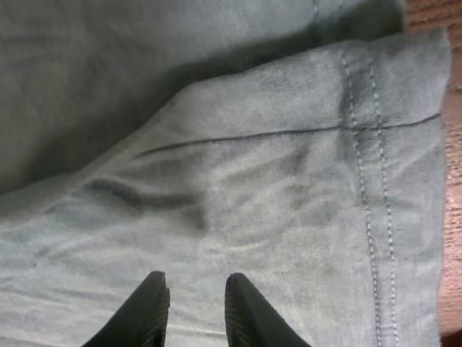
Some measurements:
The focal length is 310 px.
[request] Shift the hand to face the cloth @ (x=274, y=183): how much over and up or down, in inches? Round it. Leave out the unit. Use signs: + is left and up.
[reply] -1, +1
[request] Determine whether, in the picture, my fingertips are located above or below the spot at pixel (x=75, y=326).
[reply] above
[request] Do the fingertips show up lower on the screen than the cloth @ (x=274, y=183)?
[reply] yes
